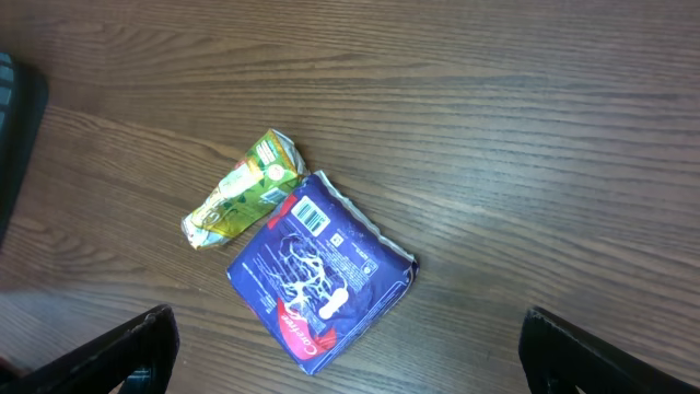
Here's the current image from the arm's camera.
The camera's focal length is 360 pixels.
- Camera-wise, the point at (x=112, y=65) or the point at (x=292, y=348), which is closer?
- That would be the point at (x=292, y=348).
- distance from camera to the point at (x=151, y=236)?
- Roughly 422 mm from the viewpoint.
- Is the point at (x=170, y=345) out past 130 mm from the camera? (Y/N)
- N
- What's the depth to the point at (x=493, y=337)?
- It's 298 mm away.
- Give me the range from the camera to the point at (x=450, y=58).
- The point at (x=450, y=58) sits about 327 mm away.
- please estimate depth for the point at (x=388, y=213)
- About 334 mm.
